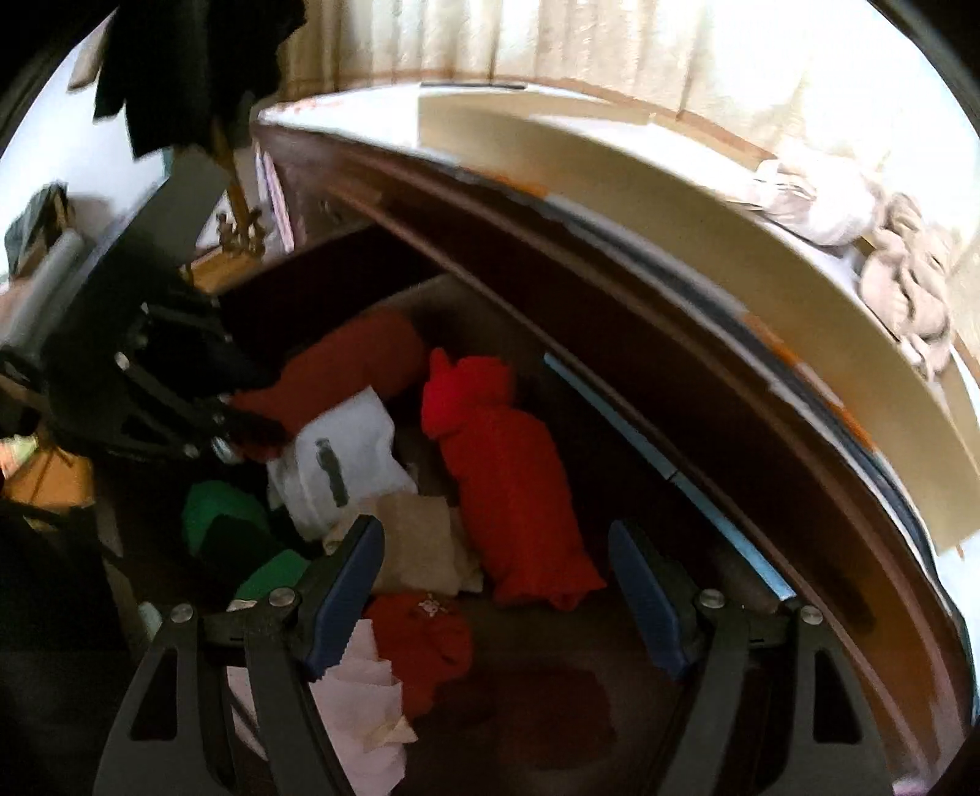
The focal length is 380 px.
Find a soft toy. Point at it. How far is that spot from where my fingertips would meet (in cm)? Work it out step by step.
Where the fingertips would meet: at (497, 525), depth ~ 12.9 cm
Soft toy: at (515, 501), depth ~ 17.1 cm
Ahead = object depth - fingertip depth = 17.1 - 12.9 = 4.2 cm
Right of the fingertips ~ 0.9 cm
Down from the fingertips ~ 0.0 cm
Straight-line distance = sqrt(ahead**2 + right**2 + down**2) = sqrt(4.2**2 + 0.9**2 + 0.0**2) = 4.3 cm
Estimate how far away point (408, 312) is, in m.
0.298
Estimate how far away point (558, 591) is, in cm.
16.2
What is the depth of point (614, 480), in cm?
23.1
